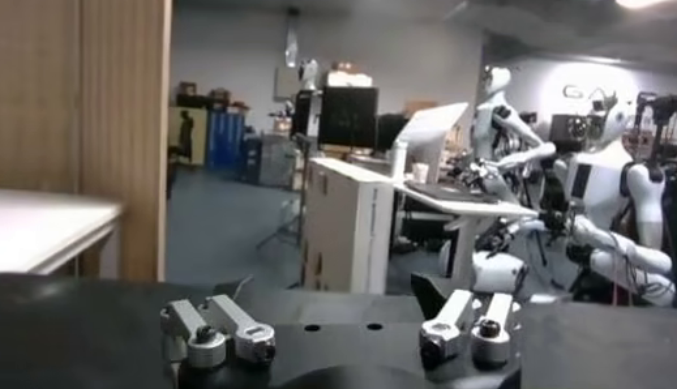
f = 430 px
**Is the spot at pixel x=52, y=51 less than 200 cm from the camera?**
Yes

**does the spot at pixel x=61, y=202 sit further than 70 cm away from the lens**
Yes

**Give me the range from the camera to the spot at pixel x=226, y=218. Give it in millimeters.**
Maybe 4317 mm.

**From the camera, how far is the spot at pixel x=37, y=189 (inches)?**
50.6 in, roughly.

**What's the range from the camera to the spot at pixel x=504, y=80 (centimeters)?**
About 298.8 cm.

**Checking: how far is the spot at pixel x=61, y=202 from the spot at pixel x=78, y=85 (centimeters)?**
I get 44.8 cm.

